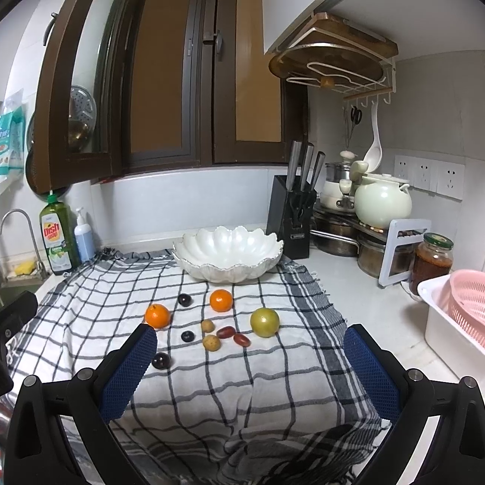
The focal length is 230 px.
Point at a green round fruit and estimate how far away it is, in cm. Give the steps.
Pixel: (264, 320)
Endpoints: (264, 307), (264, 337)
Apparent span = 337 - 307 = 30 px
Actual span: about 4.8 cm
Distance from the camera = focal length * actual span / apparent span = 230 * 4.8 / 30 = 36.8 cm
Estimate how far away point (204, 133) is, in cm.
68.4
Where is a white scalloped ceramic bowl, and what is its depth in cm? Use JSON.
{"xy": [223, 254], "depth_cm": 66.6}
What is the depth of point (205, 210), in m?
0.72
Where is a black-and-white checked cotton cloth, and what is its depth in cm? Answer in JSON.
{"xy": [281, 410], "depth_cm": 23.6}
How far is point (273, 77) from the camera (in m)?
0.67
